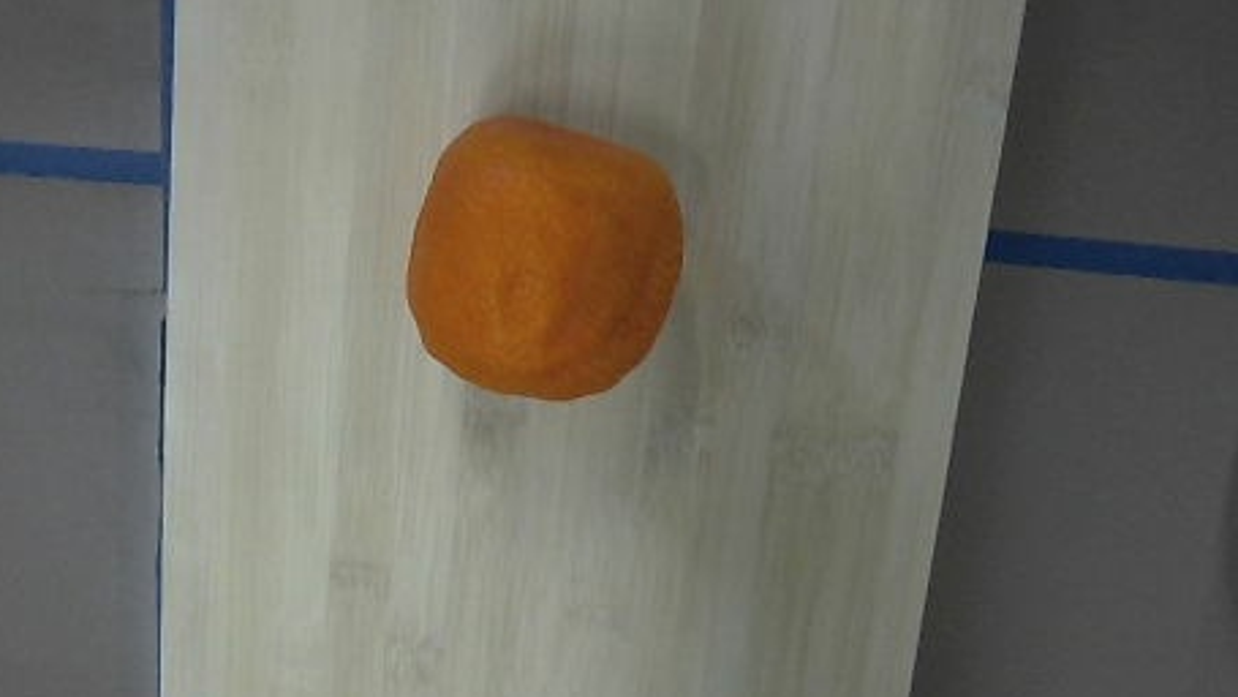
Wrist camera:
**what depth is the orange at
[inches] Format: JSON**
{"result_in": 12.2}

**Edge to edge, how wide is the orange? [inches] Format: JSON**
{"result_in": 2.7}

